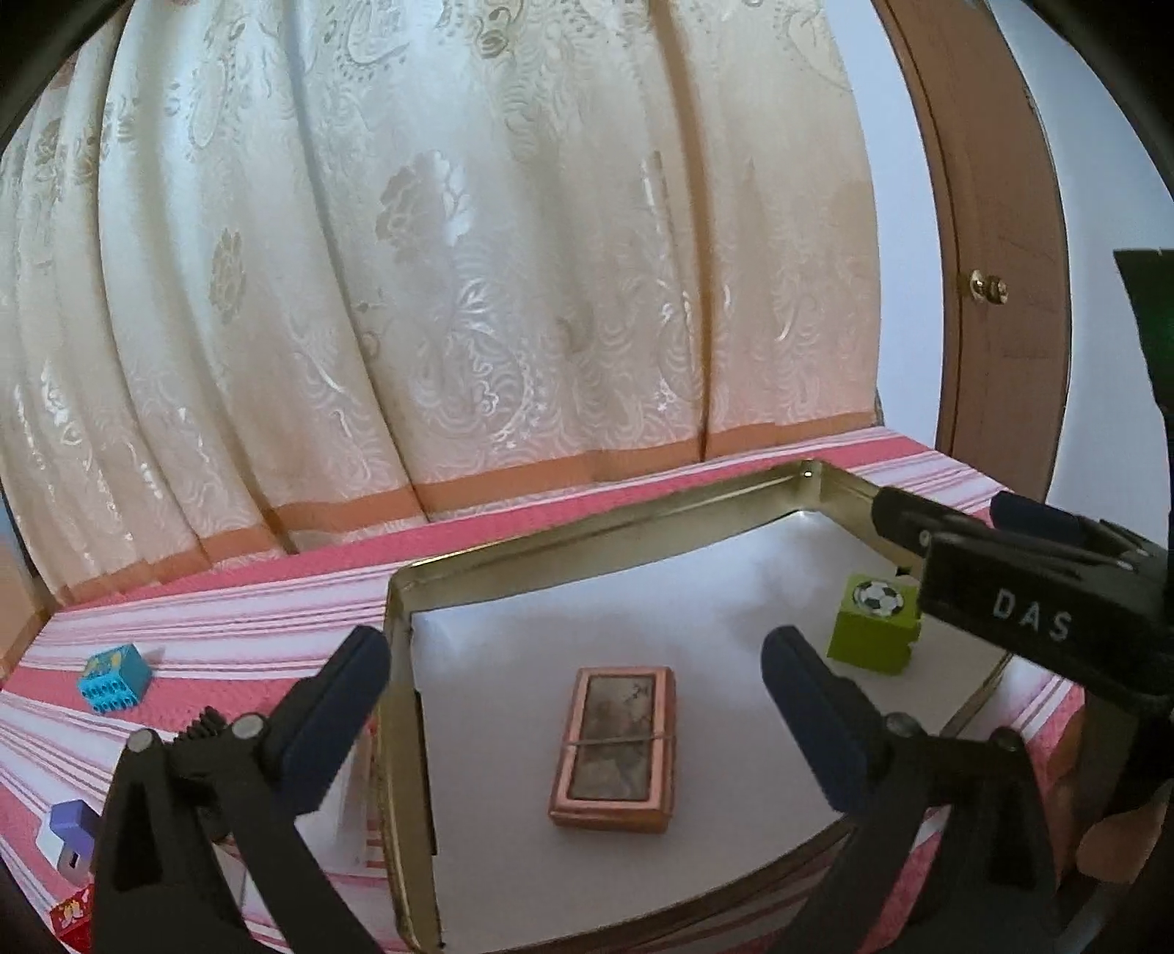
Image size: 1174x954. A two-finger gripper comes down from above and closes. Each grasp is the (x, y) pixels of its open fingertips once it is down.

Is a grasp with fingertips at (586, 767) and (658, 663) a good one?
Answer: No

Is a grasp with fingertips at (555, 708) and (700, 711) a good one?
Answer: Yes

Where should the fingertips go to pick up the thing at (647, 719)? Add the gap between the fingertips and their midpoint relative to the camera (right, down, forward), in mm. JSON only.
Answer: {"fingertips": [[543, 747], [701, 751]], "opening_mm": 65, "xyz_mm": [19, 101, 161]}

